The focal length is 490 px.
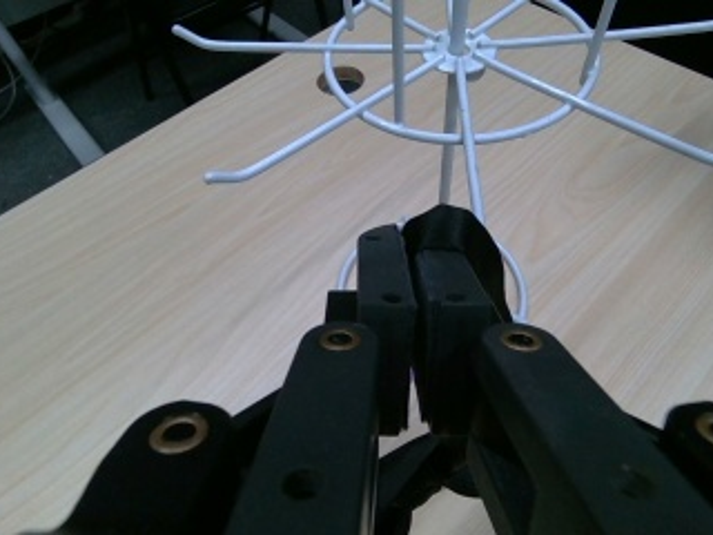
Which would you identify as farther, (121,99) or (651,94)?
(121,99)

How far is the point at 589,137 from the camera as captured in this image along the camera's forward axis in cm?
43.8

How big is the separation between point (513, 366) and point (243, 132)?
1.470 feet

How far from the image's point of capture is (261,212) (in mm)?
415

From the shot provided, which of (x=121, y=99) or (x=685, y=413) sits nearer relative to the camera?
(x=685, y=413)

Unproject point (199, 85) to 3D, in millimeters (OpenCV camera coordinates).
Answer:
(-493, -572, 1531)

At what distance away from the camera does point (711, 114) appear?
0.444 m

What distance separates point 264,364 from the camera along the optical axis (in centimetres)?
33.8

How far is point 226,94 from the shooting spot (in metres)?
0.507

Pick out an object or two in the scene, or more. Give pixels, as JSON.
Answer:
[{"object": "white wire rack", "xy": [451, 52]}]

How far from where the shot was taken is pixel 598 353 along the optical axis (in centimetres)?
32.4

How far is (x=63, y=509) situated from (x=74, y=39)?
1.888 metres

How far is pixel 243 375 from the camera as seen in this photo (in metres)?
0.334

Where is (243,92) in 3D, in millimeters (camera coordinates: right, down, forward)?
(-117, -182, 507)

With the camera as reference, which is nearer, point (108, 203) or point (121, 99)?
point (108, 203)

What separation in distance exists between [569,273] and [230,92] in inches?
14.85

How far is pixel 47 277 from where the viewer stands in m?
0.393

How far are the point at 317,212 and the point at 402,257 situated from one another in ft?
1.022
